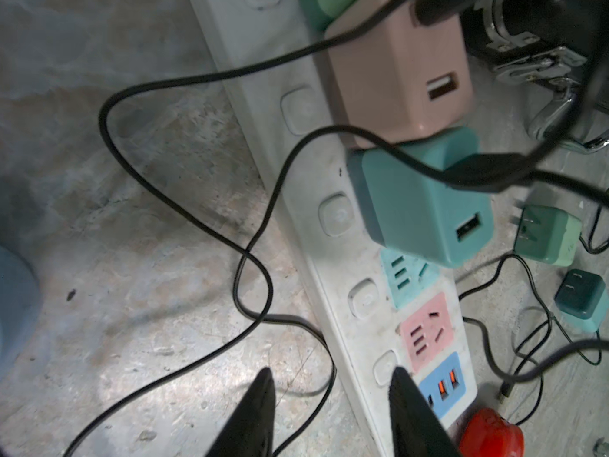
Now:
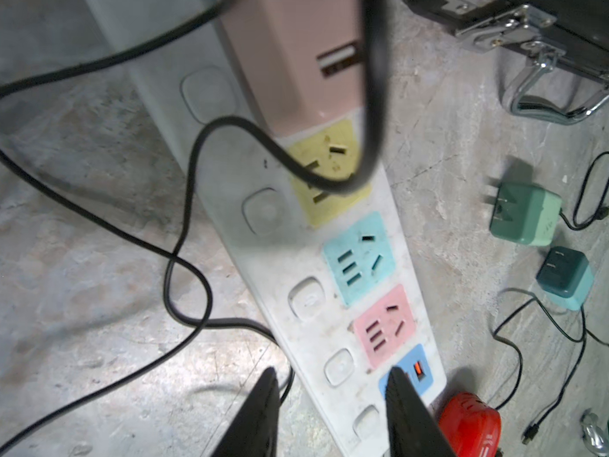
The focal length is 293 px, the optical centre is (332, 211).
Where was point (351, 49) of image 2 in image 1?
[447, 79]
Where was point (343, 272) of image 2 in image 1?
[395, 276]
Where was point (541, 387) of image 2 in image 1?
[556, 410]
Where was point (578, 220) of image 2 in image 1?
[593, 245]
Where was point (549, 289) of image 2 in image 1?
[567, 310]
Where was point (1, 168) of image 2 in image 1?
[115, 165]
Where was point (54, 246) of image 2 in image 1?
[147, 238]
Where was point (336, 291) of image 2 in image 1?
[388, 294]
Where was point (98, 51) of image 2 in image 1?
[205, 71]
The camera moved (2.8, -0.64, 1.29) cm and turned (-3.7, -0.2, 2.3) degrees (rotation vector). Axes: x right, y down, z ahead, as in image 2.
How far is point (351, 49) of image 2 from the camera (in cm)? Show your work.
Same point in image 1: (447, 79)
Lens distortion: small, but non-square pixels can throw off triangulation
Depth ≈ 7.0 cm
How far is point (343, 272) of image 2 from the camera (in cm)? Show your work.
Same point in image 1: (395, 276)
Lens distortion: small
Corrected for the turn = (395, 276) rotated by (3.7, 0.2, -2.3) degrees = (397, 254)
Shift in x = 397 - 343 = 54 px
Pixels from centre = 397 - 332 = 65 px
Depth = (focal length · move right - pixels from centre · move ahead) / shift = (293 · 2.8 - 65 · 1.29) / 54 = (820.4 - 83.85) / 54 = 736.55 / 54 = 13.6 cm
